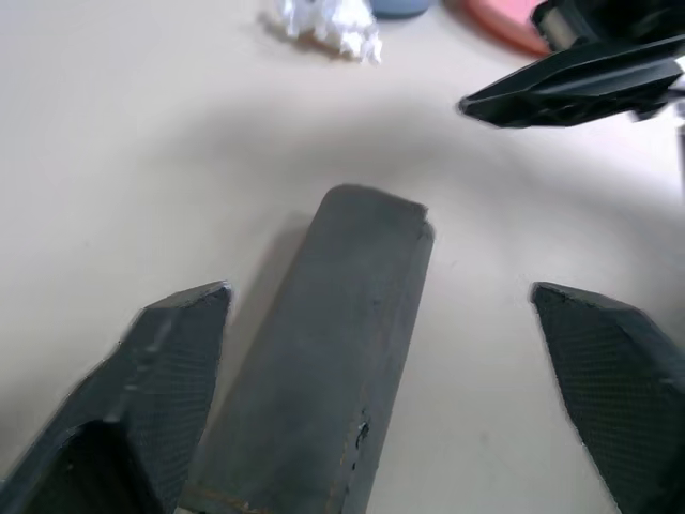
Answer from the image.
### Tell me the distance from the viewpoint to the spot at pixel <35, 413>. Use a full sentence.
The spot at pixel <35, 413> sits 14.6 cm from the camera.

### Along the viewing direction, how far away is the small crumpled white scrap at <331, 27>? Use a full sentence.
From where the picture was taken, the small crumpled white scrap at <331, 27> is about 31.3 cm away.

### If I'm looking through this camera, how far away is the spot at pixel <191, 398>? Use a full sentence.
The picture puts the spot at pixel <191, 398> at a depth of 7.6 cm.

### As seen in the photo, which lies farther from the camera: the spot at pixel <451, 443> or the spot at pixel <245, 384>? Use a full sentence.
Of the spot at pixel <451, 443> and the spot at pixel <245, 384>, the camera is farther from the spot at pixel <451, 443>.

